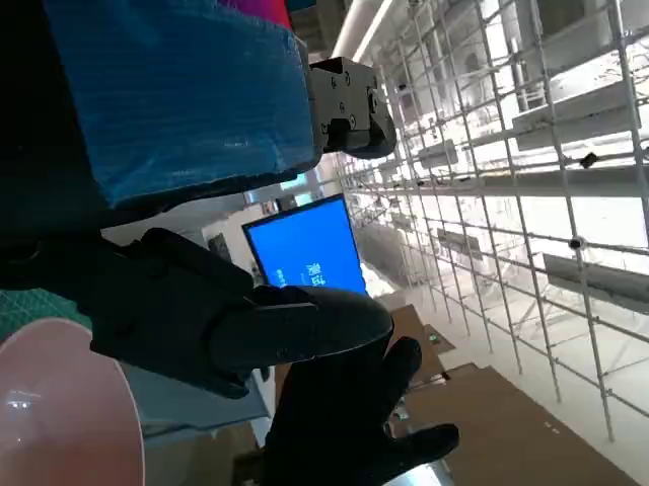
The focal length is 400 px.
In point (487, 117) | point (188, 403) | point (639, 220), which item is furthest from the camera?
point (487, 117)

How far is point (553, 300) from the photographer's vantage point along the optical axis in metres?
3.504

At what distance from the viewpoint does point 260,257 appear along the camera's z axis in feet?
4.335

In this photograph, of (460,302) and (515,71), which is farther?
(460,302)

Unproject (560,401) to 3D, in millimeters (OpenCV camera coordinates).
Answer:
(1961, 1291, 3258)

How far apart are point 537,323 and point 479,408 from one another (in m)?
1.040

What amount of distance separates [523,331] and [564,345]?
54.0 centimetres

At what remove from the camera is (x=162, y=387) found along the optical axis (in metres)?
1.064

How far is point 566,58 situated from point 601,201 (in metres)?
0.998

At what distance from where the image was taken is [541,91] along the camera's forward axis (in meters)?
2.924

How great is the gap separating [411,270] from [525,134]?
3067 millimetres

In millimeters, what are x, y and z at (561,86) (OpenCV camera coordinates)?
(1658, -1110, 2743)

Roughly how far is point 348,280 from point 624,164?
2.126 m

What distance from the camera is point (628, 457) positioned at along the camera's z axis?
2.586m

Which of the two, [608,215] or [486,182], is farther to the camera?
[486,182]

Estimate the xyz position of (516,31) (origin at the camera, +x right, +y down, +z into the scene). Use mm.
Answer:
(1465, -1621, 2980)

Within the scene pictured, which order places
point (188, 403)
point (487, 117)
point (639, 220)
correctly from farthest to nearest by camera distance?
point (487, 117), point (639, 220), point (188, 403)

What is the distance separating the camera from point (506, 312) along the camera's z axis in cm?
415.2

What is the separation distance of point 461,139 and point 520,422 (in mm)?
2708

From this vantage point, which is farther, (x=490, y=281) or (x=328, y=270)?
(x=490, y=281)

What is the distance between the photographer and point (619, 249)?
266.0cm

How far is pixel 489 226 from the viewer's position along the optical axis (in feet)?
13.259

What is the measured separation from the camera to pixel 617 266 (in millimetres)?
2761
